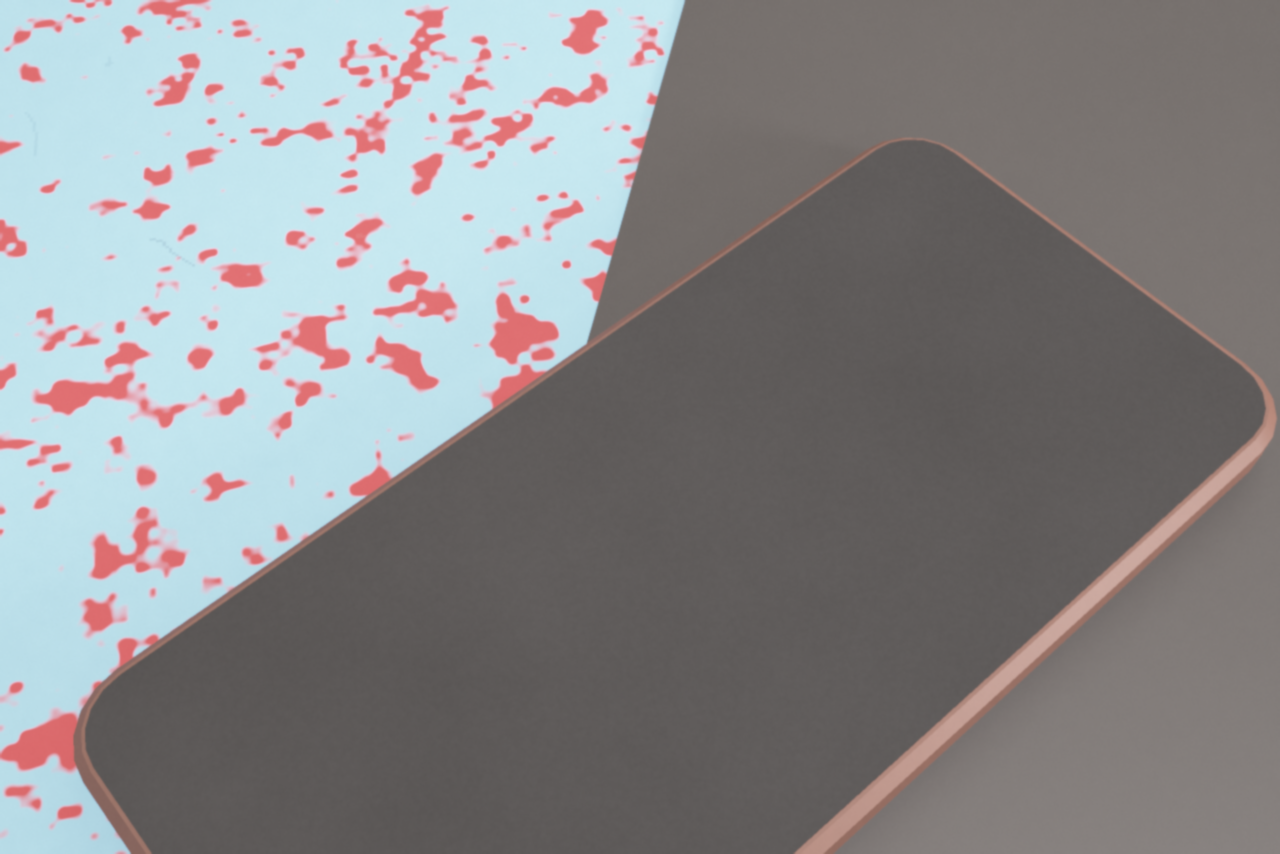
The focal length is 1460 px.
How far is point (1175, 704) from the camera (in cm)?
18.8
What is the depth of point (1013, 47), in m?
0.254
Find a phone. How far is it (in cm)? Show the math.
Location: (705, 555)
Edges: (533, 381), (849, 838)
Apparent size = sqrt((849 - 533)^2 + (838 - 381)^2) = 556 px
Actual size ≈ 7.6 cm
Distance from the camera = focal length * actual size / apparent size = 1460 * 7.6 / 556 = 20.0 cm
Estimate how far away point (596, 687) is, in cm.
18.1
